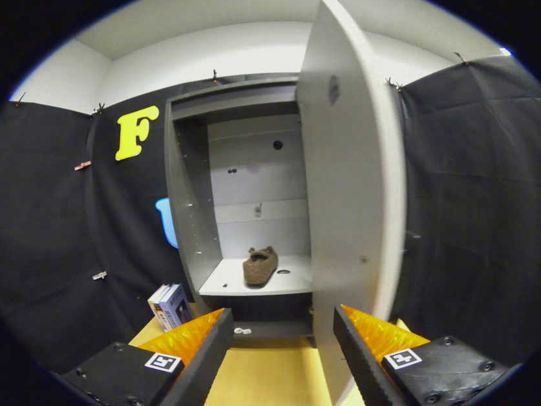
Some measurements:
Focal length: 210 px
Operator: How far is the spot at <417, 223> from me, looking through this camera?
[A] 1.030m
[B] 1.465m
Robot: [A]
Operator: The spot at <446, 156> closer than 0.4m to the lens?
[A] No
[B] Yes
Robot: [A]
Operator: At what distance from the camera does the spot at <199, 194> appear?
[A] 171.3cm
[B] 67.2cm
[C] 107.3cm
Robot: [B]
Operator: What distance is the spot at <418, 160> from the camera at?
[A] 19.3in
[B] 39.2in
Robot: [B]
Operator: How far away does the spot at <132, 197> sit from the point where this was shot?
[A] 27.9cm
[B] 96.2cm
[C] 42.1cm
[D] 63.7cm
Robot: [B]
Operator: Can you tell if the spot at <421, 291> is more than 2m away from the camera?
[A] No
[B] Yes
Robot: [A]
